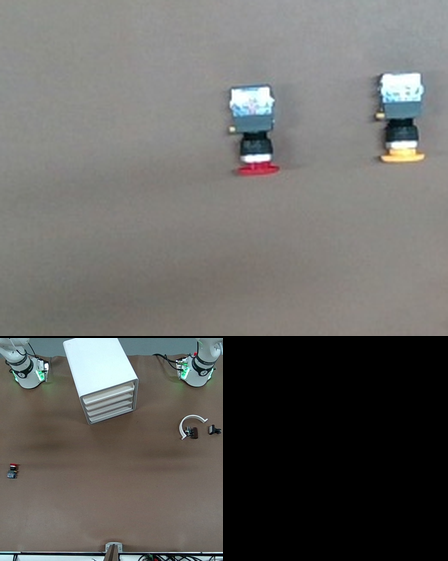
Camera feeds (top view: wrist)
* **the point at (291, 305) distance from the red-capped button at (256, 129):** 6.9 inches
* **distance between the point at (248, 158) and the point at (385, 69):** 5.7 inches
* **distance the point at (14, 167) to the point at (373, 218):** 13.0 inches
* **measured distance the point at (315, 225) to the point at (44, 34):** 11.5 inches
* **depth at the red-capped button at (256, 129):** 22.9 inches
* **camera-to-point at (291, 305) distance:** 24.7 inches
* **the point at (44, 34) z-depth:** 24.4 inches
